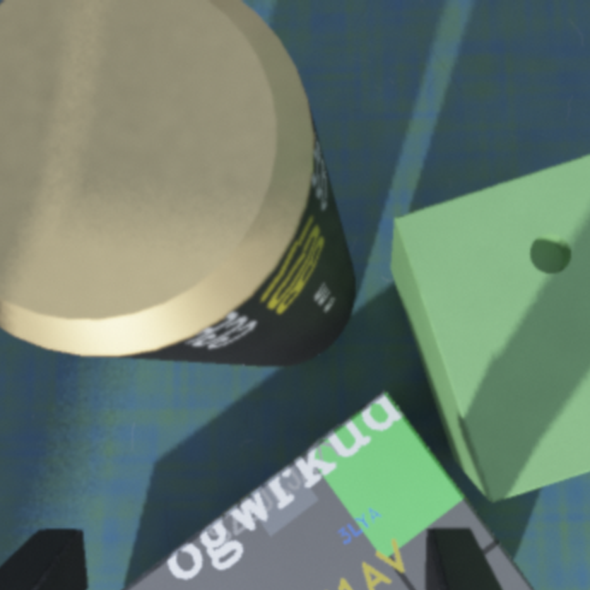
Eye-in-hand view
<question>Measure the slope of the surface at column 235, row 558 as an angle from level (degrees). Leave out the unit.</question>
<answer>0</answer>
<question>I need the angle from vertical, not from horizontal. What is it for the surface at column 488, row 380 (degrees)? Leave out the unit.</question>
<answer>90</answer>
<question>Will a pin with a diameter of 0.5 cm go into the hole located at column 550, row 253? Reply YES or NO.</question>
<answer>YES</answer>
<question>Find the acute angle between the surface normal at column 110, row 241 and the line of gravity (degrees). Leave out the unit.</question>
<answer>0</answer>
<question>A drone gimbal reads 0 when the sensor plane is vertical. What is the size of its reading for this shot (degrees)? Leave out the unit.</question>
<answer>79</answer>
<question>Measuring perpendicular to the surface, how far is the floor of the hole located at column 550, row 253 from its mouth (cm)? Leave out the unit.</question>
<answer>0.6</answer>
